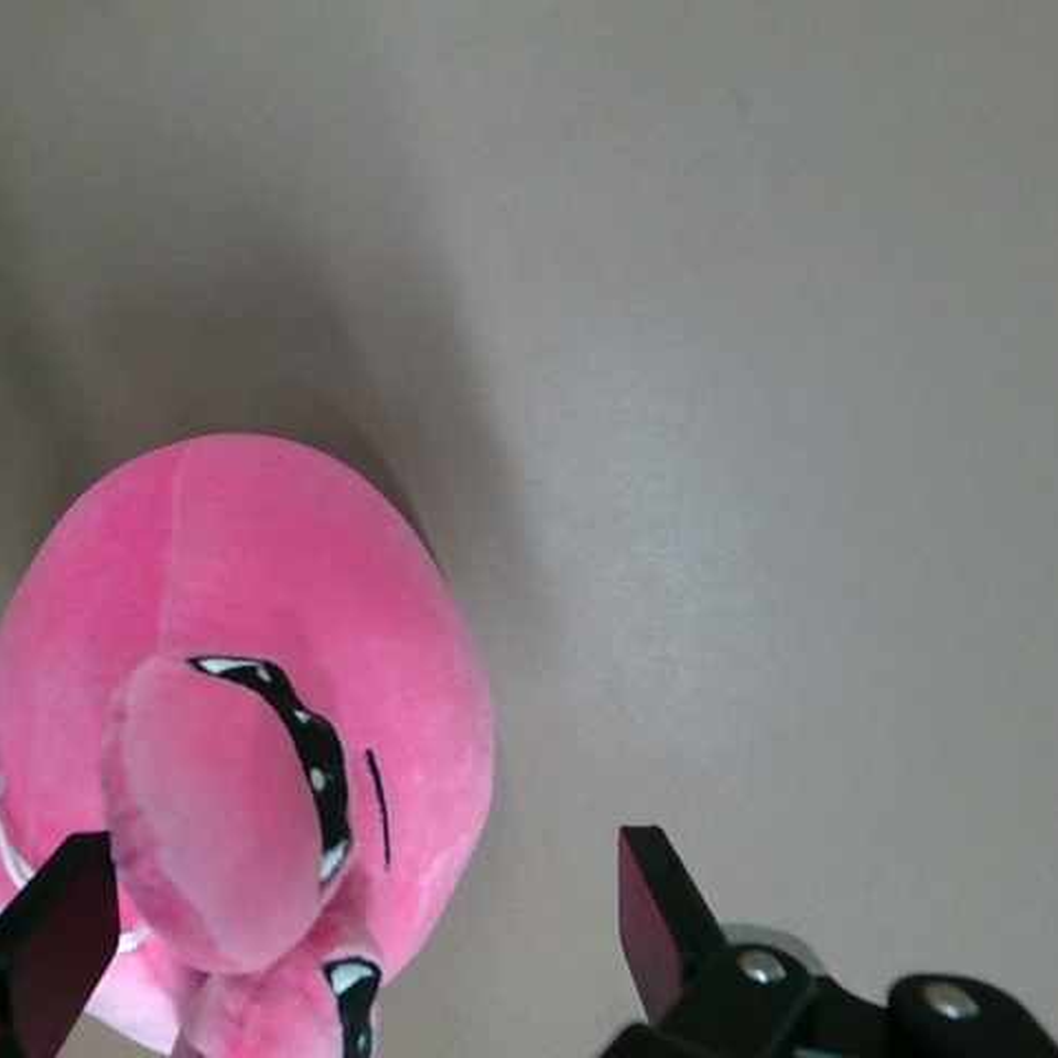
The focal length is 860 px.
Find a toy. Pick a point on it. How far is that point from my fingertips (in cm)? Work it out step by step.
Where the fingertips would meet: at (368, 843), depth ≈ 16.4 cm
Toy: at (234, 682), depth ≈ 16.3 cm
Ahead = object depth - fingertip depth = 16.3 - 16.4 = -0.1 cm
Right of the fingertips ≈ -2.5 cm
Down from the fingertips ≈ -3.1 cm
Straight-line distance = sqrt(ahead^2 + right^2 + down^2) = sqrt((-0.1)^2 + (-2.5)^2 + (-3.1)^2) = 4.0 cm
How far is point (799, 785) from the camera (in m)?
0.319
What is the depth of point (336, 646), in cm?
20.4
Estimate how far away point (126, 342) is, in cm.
31.8
